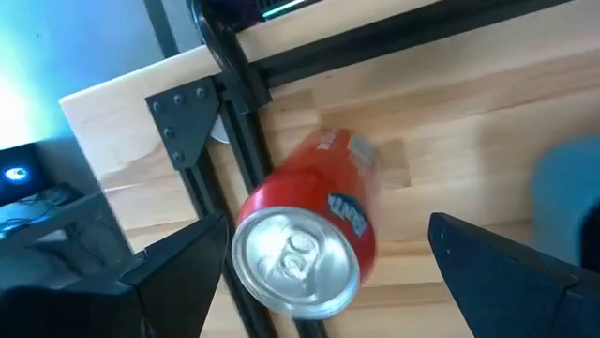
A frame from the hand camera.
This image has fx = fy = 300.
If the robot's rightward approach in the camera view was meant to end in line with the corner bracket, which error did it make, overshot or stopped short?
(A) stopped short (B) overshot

B

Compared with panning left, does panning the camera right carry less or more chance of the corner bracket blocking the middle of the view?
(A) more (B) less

B

